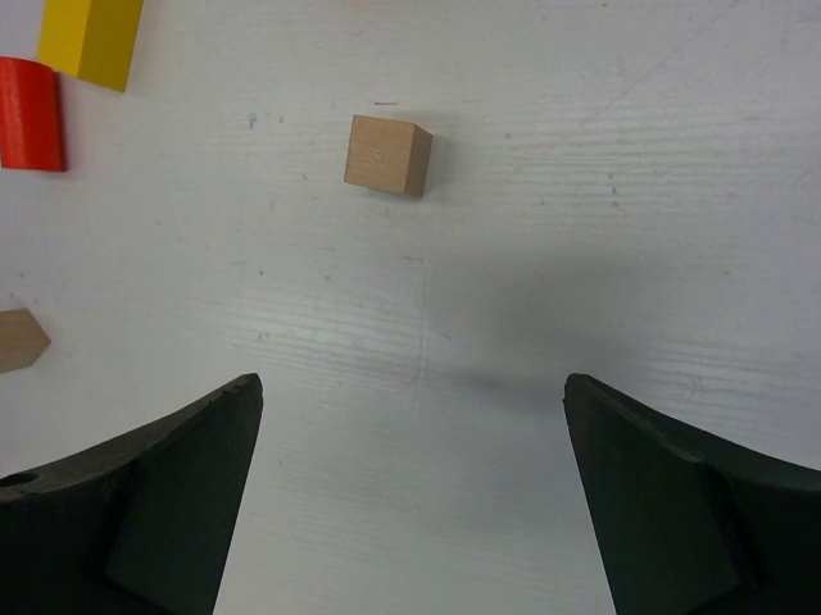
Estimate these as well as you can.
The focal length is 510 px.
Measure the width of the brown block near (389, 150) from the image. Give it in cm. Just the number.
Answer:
3.0
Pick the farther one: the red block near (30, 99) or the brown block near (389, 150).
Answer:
red block
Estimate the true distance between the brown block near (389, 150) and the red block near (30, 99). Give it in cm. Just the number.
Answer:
18.7
